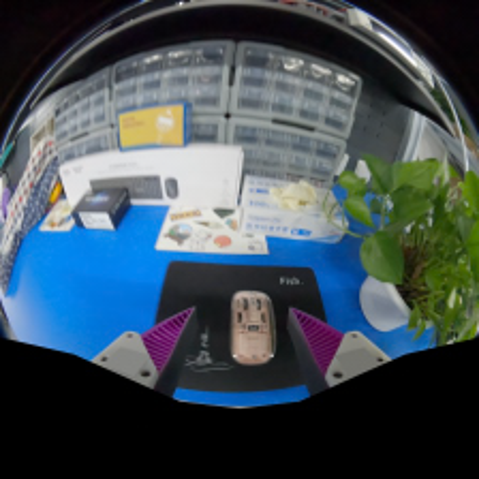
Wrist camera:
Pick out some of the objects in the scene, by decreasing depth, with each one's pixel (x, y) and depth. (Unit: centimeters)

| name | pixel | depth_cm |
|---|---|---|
| clear plastic drawer cabinet | [272, 150] | 39.0 |
| sticker sheet | [191, 229] | 36.8 |
| white keyboard box | [193, 176] | 36.3 |
| crumpled white glove | [298, 195] | 33.5 |
| small black box | [105, 208] | 31.8 |
| yellow box | [159, 125] | 27.9 |
| pink computer mouse | [253, 321] | 23.1 |
| black mouse pad | [208, 366] | 19.8 |

